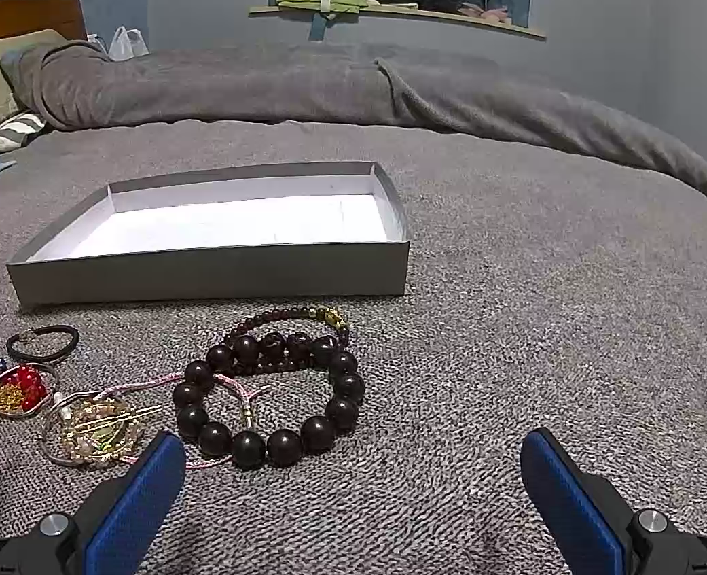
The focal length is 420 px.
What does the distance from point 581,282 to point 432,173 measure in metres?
0.256

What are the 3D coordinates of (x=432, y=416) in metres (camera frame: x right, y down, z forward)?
(0.035, 0.055, 0.173)

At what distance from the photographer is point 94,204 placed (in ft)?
1.163

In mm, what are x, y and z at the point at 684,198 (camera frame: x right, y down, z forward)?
(552, -162, 529)

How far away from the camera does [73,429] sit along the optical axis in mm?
150

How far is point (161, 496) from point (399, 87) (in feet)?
2.496

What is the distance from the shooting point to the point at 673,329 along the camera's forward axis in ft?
0.755

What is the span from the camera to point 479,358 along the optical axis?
208 mm

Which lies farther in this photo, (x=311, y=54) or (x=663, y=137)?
(x=311, y=54)

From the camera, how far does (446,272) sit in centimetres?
28.4

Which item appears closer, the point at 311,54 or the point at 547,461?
the point at 547,461

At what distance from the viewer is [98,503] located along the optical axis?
0.221 feet

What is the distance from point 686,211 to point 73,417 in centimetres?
73.7

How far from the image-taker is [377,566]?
0.115 m

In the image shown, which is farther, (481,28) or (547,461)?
(481,28)

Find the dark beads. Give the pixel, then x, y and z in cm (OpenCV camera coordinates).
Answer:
[280,406], at (-3.3, 5.3, 18.1)

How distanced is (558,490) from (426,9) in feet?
8.131

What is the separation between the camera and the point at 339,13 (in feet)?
6.239
